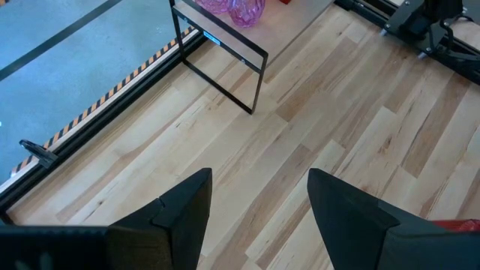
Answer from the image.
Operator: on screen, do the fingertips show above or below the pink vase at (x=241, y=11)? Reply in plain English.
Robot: The fingertips appear below the pink vase at (x=241, y=11) in the 2D image.
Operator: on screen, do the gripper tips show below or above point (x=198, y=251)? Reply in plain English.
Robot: The gripper tips appear above point (x=198, y=251) in the image.
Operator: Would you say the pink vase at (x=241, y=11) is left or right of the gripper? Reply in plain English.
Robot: The answer is left.
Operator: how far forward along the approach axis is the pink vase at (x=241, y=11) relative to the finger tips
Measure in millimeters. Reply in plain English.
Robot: The pink vase at (x=241, y=11) is 324 millimetres ahead.
